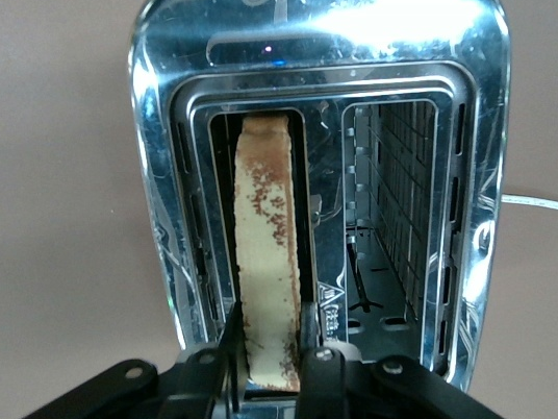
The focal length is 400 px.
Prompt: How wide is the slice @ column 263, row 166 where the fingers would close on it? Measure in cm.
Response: 2.0cm

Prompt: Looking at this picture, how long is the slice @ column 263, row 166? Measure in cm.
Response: 10.1cm

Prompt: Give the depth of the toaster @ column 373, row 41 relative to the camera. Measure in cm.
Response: 14.6cm

